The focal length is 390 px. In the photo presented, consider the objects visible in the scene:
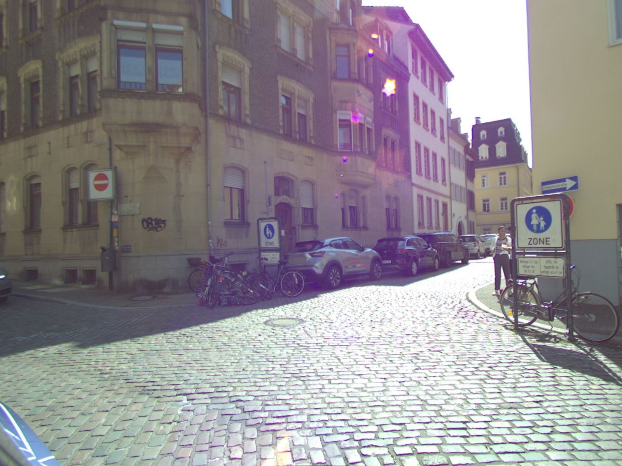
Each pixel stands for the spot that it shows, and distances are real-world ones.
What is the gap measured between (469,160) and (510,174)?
274 inches

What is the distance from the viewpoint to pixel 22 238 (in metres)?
14.2

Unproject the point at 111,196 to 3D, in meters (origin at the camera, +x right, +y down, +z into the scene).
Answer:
(-5.79, -1.03, 11.44)

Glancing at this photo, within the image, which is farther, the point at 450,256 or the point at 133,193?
the point at 450,256

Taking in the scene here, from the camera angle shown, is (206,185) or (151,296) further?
(206,185)

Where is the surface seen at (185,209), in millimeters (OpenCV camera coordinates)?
(-3743, -696, 11733)

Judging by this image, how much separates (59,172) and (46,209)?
4.60 ft

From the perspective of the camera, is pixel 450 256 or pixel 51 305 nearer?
pixel 51 305

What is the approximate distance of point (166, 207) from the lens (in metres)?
11.3

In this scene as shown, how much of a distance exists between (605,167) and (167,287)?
1097 cm

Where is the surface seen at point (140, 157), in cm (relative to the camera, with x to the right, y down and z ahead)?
(-484, -210, 1120)

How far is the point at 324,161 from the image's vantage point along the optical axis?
17.5 metres

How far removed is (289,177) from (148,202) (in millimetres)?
5954

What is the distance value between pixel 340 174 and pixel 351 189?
135 cm

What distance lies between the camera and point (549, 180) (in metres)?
8.13

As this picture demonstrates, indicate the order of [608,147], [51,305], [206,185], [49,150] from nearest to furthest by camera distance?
1. [608,147]
2. [51,305]
3. [206,185]
4. [49,150]

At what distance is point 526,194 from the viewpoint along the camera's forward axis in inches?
1746

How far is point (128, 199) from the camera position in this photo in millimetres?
11454

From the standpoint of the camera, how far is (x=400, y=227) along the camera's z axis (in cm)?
2359

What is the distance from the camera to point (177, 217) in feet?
37.8

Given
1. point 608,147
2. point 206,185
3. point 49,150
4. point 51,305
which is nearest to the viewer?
point 608,147

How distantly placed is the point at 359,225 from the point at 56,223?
12794 millimetres

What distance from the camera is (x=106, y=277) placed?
11817mm
